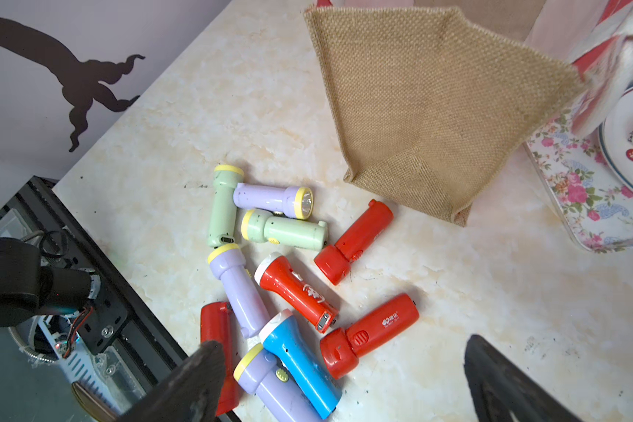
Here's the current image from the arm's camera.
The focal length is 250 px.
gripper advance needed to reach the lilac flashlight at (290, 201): 26.0 centimetres
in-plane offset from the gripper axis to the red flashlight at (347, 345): 0.2 centimetres right, then 16.8 centimetres down
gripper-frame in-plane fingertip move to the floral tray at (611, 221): 34.1 centimetres right, then 6.4 centimetres down
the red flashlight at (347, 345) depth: 28.6 centimetres
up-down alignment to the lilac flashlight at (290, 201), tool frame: 5.7 centimetres down
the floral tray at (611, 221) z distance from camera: 31.6 centimetres
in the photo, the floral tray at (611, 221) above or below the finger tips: above
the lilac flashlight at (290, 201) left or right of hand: left
